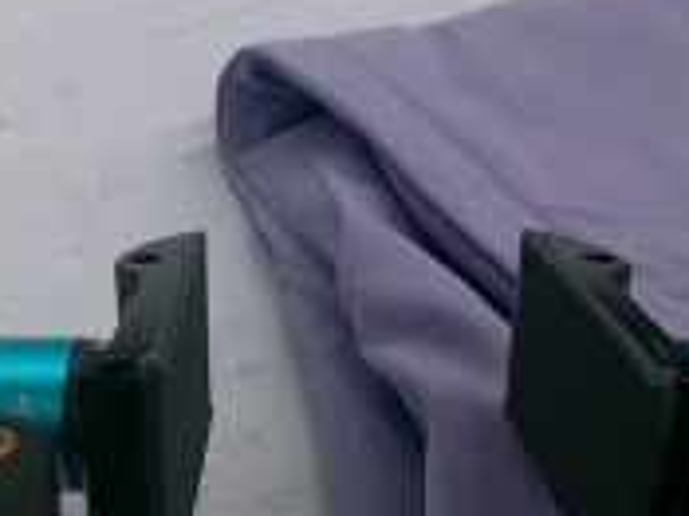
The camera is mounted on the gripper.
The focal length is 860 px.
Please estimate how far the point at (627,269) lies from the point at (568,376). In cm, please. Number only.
1.5
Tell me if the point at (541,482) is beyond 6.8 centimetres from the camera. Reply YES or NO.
YES
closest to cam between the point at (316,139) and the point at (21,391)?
point at (21,391)
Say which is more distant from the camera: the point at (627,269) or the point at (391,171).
point at (391,171)
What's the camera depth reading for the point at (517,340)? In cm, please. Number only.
10.3
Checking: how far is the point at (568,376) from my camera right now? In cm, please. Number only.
9.0
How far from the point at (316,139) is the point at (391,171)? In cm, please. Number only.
2.0
